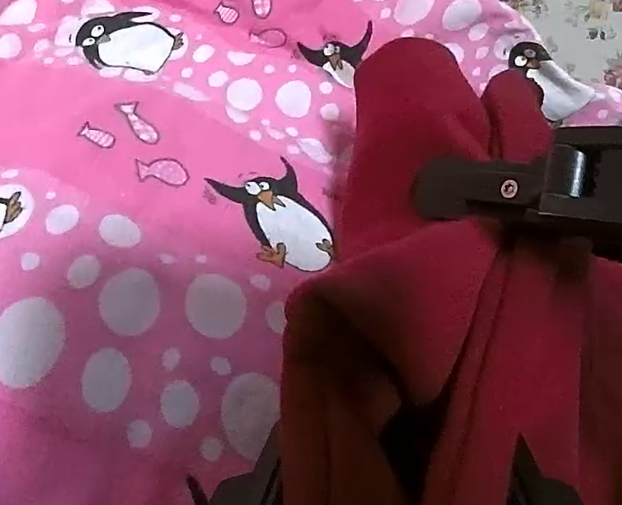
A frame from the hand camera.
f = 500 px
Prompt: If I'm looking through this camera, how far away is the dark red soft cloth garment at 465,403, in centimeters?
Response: About 9.1 centimeters from the camera.

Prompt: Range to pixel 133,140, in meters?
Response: It's 0.169 meters away.

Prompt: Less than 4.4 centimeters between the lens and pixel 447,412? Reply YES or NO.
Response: NO.

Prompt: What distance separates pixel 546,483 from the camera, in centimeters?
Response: Approximately 7.9 centimeters.

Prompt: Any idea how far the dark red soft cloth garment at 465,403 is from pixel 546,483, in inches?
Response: Close to 0.9 inches.

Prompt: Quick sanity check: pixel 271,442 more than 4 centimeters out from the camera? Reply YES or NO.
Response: YES.

